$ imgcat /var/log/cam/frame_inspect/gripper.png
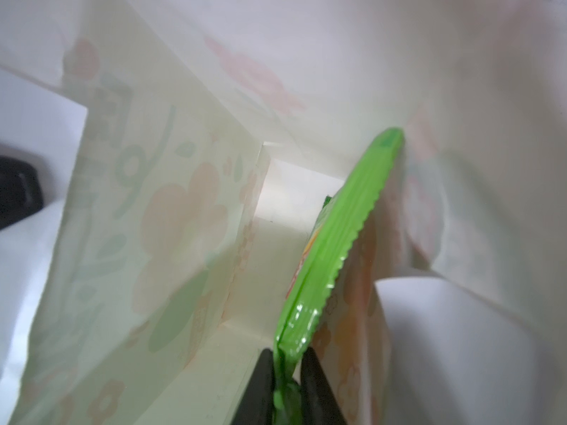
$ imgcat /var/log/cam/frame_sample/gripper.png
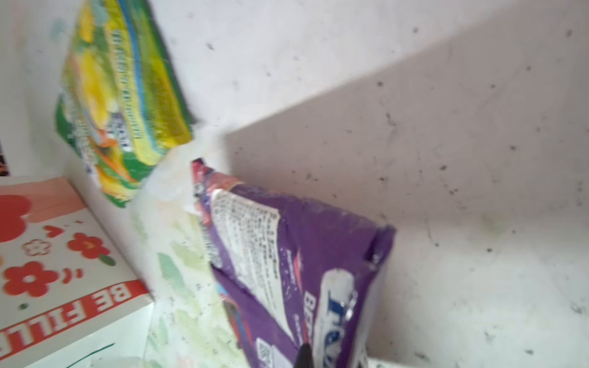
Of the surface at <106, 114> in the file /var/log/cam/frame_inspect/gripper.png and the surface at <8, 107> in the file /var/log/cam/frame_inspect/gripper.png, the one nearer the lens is the surface at <8, 107> in the file /var/log/cam/frame_inspect/gripper.png.
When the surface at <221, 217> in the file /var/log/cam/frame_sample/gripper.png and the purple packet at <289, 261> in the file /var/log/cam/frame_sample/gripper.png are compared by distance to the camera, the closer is the purple packet at <289, 261> in the file /var/log/cam/frame_sample/gripper.png.
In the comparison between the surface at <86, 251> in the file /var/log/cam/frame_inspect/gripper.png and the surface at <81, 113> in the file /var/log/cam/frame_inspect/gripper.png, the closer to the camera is the surface at <81, 113> in the file /var/log/cam/frame_inspect/gripper.png.
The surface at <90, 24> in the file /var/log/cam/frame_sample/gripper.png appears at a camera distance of 21.8 centimetres.
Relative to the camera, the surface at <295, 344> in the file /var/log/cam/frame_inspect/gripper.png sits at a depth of 7.8 centimetres.
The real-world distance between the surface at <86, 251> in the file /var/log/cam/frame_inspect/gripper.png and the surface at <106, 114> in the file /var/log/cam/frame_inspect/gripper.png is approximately 5.7 centimetres.
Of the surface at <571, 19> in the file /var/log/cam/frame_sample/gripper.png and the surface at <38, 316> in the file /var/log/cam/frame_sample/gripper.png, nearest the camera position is the surface at <571, 19> in the file /var/log/cam/frame_sample/gripper.png.
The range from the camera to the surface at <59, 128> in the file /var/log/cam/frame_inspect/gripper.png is 8.0 centimetres.
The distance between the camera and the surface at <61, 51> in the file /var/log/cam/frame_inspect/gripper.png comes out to 7.7 centimetres.
